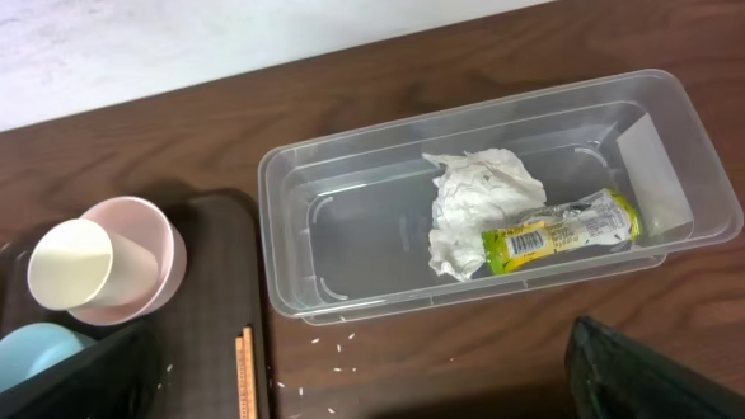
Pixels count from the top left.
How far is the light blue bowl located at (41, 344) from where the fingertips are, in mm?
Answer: 429 millimeters
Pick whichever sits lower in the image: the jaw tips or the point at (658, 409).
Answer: the point at (658, 409)
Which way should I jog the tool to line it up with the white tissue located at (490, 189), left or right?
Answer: right
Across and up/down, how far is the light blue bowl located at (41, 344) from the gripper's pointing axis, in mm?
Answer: 300 millimeters left; 211 millimeters down
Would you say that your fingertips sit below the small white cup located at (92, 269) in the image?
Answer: yes
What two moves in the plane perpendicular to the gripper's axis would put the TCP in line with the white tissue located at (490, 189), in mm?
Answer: 118 millimeters right; 68 millimeters down
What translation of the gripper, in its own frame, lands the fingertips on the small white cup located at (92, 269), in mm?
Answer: 220 millimeters left; 119 millimeters down; 213 millimeters forward
